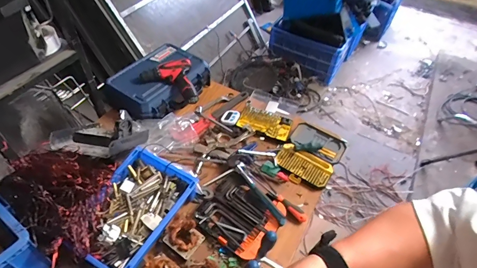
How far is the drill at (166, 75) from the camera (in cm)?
107.8
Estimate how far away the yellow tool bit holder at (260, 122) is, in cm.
114.5
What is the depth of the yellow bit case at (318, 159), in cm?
104.7
